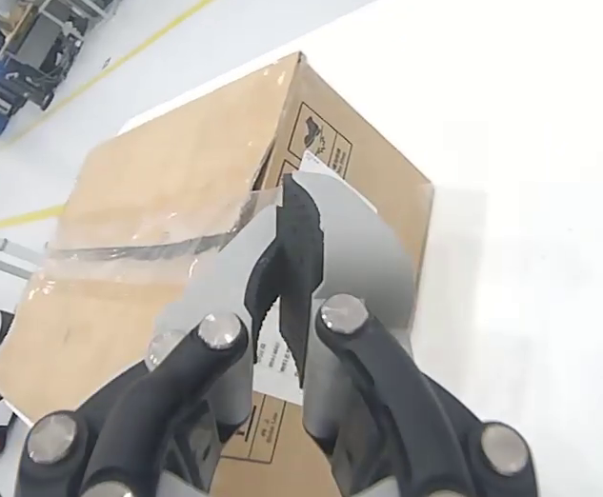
The range from the camera to the surface at (258, 5) is 225.6 cm.
Between the surface at (141, 68) and the surface at (78, 294), the greater distance from the camera belongs to the surface at (141, 68).
Between the surface at (355, 387) and the surface at (57, 87), the one more in the foreground is the surface at (355, 387).
The range from the camera to the surface at (533, 279) is 28.3 cm.
Relative to the camera, the surface at (417, 153) sits at a depth of 38.5 cm.
